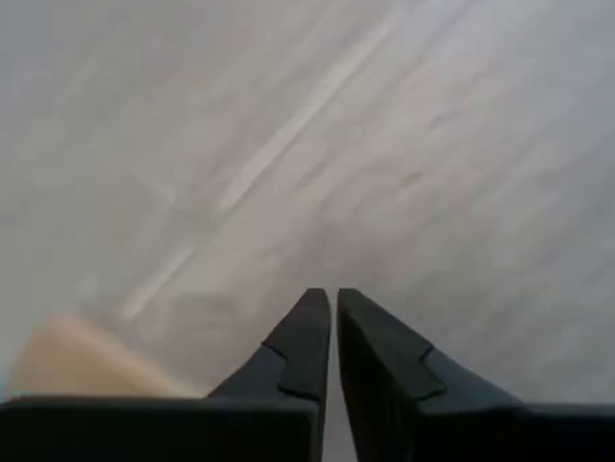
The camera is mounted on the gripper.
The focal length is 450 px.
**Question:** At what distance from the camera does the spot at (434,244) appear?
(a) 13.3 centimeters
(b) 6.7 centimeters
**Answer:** (a)

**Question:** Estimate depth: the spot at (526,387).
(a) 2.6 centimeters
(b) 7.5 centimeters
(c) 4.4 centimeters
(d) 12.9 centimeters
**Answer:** (d)

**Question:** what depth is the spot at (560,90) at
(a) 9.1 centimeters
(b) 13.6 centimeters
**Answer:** (b)

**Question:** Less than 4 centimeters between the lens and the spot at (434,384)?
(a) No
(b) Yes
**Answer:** (a)

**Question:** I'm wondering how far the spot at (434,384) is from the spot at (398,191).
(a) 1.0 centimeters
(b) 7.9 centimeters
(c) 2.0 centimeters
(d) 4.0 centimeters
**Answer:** (b)

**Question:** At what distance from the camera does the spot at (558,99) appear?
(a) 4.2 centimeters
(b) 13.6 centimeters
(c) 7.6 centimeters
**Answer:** (b)

